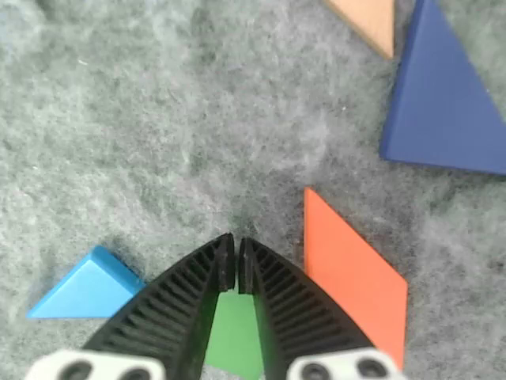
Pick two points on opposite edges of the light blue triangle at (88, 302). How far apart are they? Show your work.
Physical size ≈ 1.9 cm
Edges: (64, 277), (103, 317)
Apparent size = sqrt((103 - 64)^2 + (317 - 277)^2) = 56 px
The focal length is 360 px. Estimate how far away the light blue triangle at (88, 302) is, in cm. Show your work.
Distance from the camera = focal length * physical size / apparent size = 360 * 1.9 / 56 = 12.2 cm
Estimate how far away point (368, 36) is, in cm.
10.3
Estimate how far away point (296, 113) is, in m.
0.12
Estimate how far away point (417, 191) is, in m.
0.12
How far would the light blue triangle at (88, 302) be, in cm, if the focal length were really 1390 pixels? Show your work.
Distance from the camera = focal length * physical size / apparent size = 1390 * 1.9 / 56 = 47.2 cm
